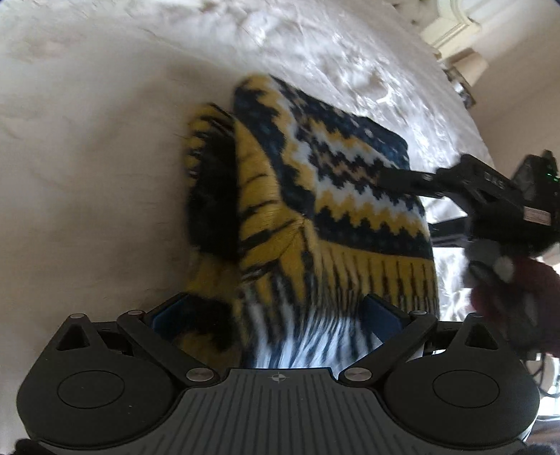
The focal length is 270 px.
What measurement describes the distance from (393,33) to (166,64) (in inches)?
40.41

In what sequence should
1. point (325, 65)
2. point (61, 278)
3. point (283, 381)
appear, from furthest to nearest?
point (325, 65) > point (61, 278) > point (283, 381)

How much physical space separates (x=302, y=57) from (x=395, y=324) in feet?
1.067

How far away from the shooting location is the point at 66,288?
0.090 metres

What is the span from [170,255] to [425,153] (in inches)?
16.60

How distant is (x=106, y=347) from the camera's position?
6.3cm

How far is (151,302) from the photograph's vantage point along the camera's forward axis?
4.43 inches

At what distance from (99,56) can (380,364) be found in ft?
0.795

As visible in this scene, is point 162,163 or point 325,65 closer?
point 162,163

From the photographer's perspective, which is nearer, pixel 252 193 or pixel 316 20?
pixel 252 193

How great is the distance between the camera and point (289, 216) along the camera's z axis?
11.9 centimetres

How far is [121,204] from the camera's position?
0.391 ft

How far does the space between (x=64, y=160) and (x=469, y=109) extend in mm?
2347

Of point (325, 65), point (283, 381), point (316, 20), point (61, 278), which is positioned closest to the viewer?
point (283, 381)

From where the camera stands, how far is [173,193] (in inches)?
5.42

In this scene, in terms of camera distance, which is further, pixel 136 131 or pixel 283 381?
pixel 136 131

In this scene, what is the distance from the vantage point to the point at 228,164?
5.74 inches

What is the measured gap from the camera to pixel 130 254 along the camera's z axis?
114 mm

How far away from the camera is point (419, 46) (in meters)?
0.928

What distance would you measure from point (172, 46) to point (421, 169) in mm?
355

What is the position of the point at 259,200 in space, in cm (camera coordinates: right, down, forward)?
(-0.9, -1.2, 11.8)

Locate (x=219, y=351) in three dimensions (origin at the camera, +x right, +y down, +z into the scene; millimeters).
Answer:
(-27, 55, 108)

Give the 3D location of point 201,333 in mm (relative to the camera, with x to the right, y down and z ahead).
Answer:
(-35, 47, 110)
